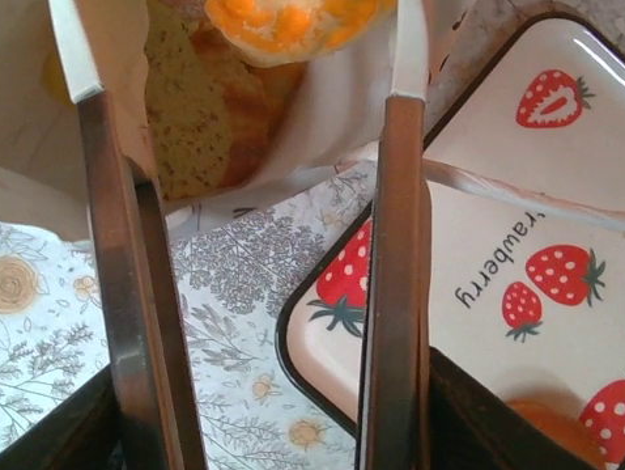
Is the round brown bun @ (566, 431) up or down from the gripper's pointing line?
The gripper should go down.
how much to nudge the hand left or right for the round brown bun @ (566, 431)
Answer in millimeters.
202 mm to the right, roughly.
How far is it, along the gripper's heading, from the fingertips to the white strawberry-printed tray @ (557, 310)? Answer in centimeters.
The white strawberry-printed tray @ (557, 310): 23.6 cm.
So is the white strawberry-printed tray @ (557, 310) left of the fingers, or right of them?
Pretty sure it's right.
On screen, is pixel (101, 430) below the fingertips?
Yes.
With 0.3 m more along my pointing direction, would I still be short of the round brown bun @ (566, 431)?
No.
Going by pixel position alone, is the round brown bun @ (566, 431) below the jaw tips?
Yes.
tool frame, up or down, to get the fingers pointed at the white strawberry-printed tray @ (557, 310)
The gripper should go down.
